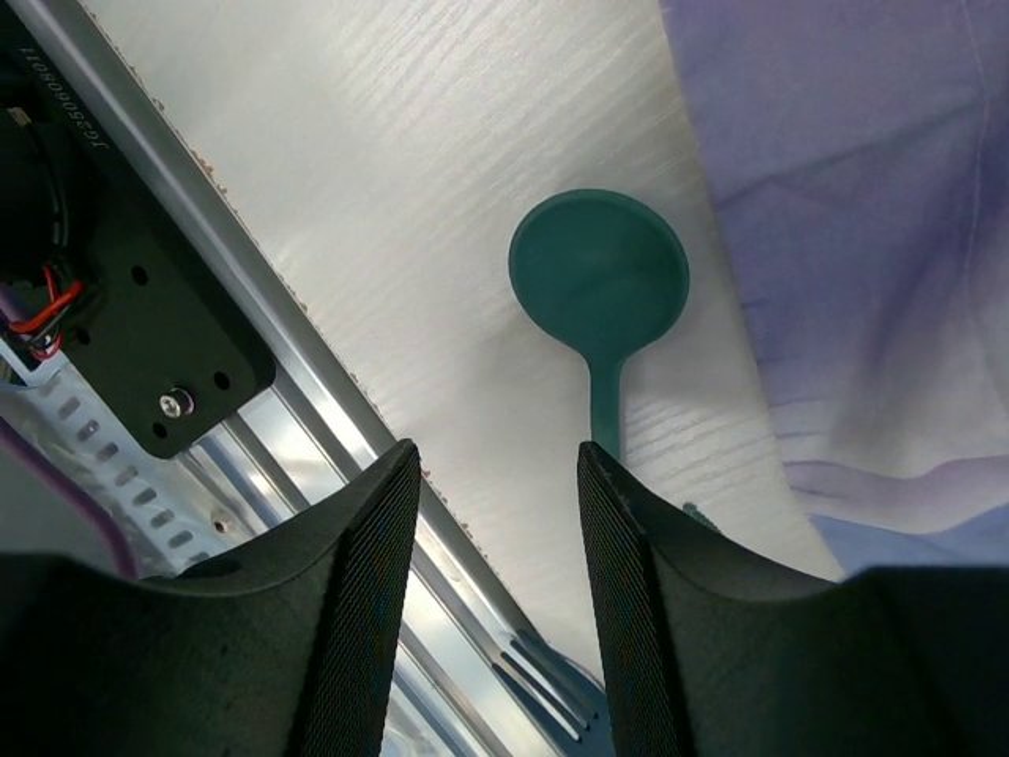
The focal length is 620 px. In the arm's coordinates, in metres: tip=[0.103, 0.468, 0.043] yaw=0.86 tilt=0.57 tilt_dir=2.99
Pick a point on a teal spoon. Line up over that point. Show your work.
Teal spoon: pixel (598, 286)
Where the gripper would land: (530, 405)
Offset right in the image ≈ 0.019 m
Offset up in the image ≈ 0.039 m
Image right, in the arm's axes = (cos(yaw), sin(yaw)) = (cos(0.86), sin(0.86)) = (0.652, 0.758)
Image up, in the arm's axes = (-sin(yaw), cos(yaw)) = (-0.758, 0.652)
Move = offset right * image right + offset up * image up = 0.019 * (0.652, 0.758) + 0.039 * (-0.758, 0.652) = (-0.017, 0.040) m
New position = tip + move = (0.103, 0.468) + (-0.017, 0.040) = (0.086, 0.508) m
Distance to move = sqrt((-0.017)^2 + 0.040^2) = 0.043 m
Lined up before moving (within 0.02 m)? 0.043 >= 0.02, so no
